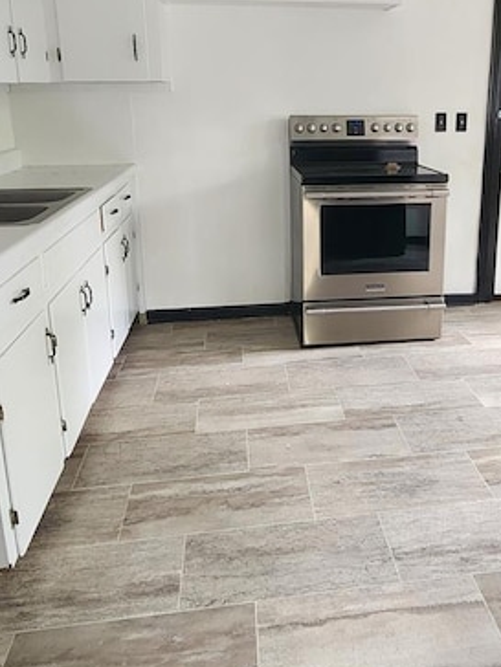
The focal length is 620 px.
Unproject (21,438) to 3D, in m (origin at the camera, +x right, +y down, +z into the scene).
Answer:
(-0.61, 0.27, 1.88)

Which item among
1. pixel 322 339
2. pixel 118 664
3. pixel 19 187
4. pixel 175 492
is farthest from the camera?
pixel 322 339

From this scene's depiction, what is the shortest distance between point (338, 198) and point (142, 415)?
4.63 ft

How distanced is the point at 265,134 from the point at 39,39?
122 cm

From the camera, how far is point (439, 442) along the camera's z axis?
7.98 ft

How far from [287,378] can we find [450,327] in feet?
3.82

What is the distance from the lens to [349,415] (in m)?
2.69

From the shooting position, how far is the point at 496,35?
3.32 metres

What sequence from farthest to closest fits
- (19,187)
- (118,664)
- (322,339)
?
(322,339), (19,187), (118,664)

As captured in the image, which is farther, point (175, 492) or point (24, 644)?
point (175, 492)

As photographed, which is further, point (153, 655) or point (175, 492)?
point (175, 492)

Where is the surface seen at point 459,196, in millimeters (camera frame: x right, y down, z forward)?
(1319, -866, 3650)

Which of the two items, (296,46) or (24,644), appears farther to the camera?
(296,46)

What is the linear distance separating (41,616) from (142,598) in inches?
10.1

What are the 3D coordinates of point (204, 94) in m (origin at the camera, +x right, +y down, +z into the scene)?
(-0.23, -1.36, 3.42)

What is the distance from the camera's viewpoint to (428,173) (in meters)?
3.14

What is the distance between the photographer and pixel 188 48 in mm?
3341

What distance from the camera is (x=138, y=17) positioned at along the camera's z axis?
3.08 metres

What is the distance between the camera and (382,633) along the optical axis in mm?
1648

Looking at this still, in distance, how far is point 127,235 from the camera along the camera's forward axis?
3.45 metres

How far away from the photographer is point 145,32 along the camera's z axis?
122 inches

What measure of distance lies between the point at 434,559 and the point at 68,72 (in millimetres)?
2774

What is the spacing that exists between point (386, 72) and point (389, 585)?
9.11 ft
